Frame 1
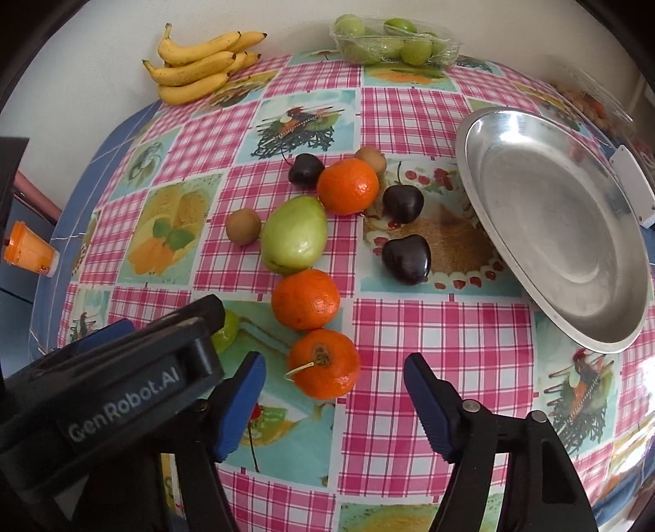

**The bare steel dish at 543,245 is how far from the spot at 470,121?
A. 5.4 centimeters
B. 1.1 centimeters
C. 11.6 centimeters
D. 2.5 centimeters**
C. 11.6 centimeters

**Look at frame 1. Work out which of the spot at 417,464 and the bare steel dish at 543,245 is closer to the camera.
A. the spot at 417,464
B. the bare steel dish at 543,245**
A. the spot at 417,464

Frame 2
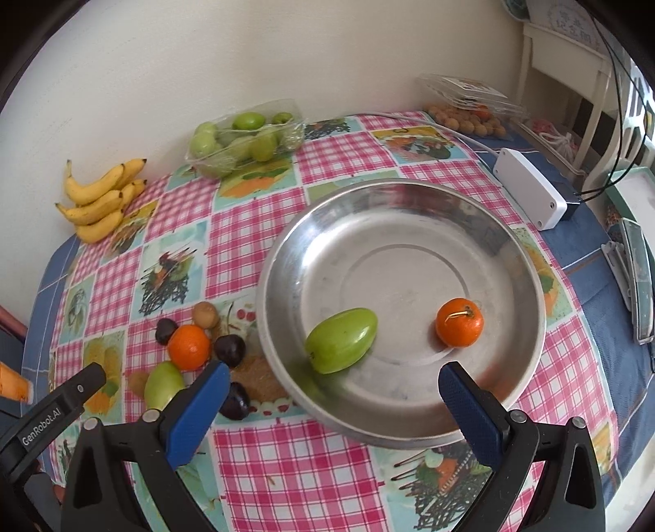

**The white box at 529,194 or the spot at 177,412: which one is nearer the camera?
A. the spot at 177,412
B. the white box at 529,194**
A. the spot at 177,412

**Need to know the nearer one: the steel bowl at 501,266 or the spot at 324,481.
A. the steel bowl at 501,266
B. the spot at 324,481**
B. the spot at 324,481

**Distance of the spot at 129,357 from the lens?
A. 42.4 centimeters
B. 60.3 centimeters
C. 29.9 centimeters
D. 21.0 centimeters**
D. 21.0 centimeters

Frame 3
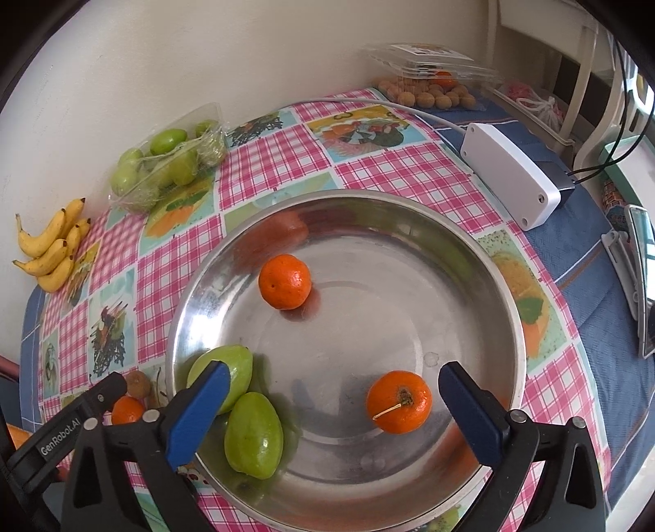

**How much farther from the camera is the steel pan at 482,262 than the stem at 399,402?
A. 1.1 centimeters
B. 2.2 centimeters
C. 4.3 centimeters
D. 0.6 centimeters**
B. 2.2 centimeters

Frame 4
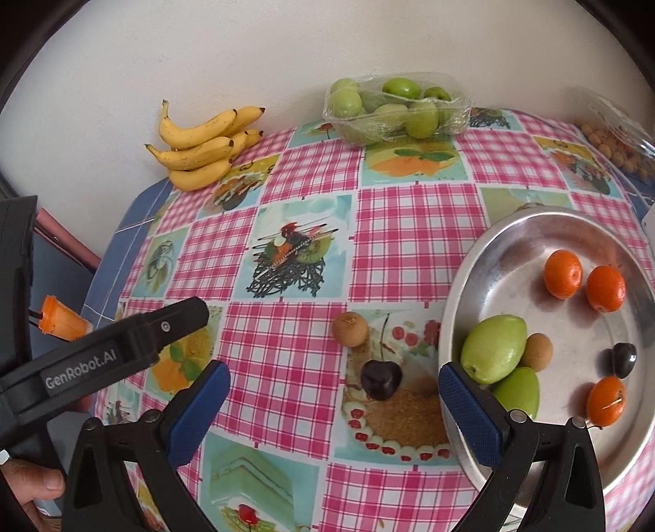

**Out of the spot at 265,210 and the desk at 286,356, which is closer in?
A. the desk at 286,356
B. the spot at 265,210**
A. the desk at 286,356

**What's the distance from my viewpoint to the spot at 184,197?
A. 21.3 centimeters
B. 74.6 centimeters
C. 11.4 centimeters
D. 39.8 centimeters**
D. 39.8 centimeters

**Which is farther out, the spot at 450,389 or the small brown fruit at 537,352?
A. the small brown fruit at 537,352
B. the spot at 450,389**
A. the small brown fruit at 537,352

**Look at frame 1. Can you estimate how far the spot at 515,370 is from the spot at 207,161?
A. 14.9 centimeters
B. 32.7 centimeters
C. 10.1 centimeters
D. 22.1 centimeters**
B. 32.7 centimeters

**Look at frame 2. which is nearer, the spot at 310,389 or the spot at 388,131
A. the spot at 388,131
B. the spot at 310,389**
B. the spot at 310,389

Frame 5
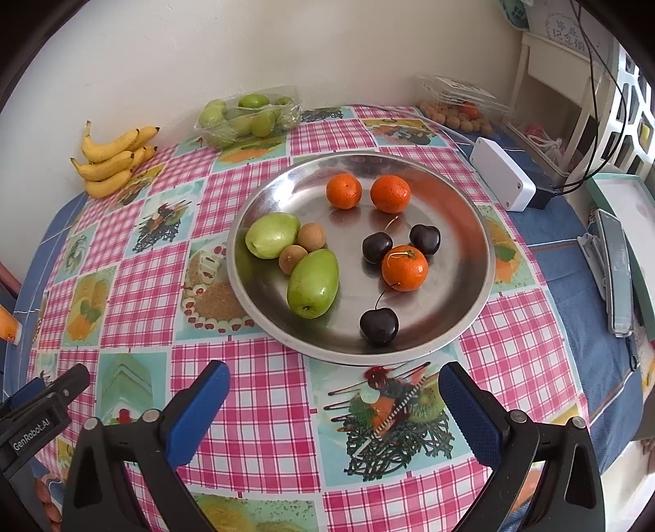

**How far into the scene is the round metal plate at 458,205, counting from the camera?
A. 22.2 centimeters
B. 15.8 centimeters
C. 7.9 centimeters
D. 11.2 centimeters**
A. 22.2 centimeters

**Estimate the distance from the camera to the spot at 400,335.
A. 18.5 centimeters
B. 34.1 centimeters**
A. 18.5 centimeters

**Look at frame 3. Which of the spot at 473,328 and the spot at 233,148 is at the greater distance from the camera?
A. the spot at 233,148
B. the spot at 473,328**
A. the spot at 233,148

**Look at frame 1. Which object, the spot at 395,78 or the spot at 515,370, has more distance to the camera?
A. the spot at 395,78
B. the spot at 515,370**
A. the spot at 395,78

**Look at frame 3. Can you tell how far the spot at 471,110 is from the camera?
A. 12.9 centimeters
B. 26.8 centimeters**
B. 26.8 centimeters

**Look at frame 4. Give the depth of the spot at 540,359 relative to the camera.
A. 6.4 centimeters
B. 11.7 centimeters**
B. 11.7 centimeters

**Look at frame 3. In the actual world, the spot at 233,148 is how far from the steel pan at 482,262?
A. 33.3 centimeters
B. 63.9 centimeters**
A. 33.3 centimeters

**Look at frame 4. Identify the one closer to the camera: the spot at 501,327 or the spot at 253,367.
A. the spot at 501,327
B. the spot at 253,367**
A. the spot at 501,327

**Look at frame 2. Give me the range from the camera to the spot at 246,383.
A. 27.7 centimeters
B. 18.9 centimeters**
B. 18.9 centimeters

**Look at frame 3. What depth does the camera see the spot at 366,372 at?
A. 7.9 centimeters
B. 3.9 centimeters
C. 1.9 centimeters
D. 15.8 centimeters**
D. 15.8 centimeters

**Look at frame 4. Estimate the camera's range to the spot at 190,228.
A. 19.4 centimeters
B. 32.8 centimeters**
B. 32.8 centimeters

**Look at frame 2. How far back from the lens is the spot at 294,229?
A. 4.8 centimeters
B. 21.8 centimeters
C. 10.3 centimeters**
B. 21.8 centimeters

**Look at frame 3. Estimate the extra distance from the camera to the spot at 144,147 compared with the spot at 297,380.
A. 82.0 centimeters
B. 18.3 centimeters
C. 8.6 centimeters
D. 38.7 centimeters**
C. 8.6 centimeters

